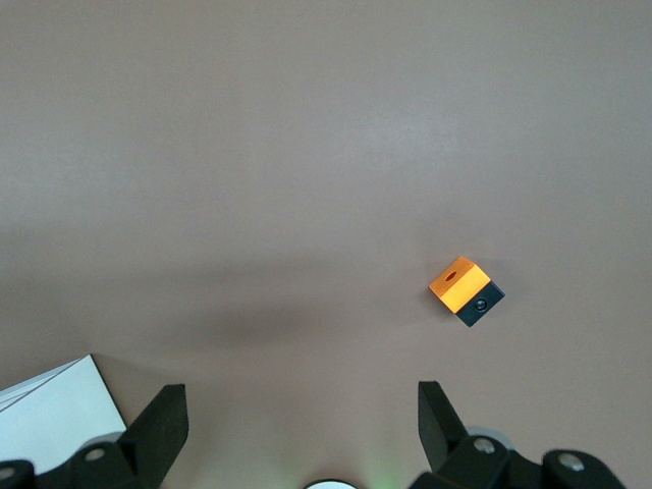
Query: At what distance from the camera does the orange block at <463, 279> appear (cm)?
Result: Around 56.5 cm
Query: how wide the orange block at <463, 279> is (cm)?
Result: Around 6.9 cm
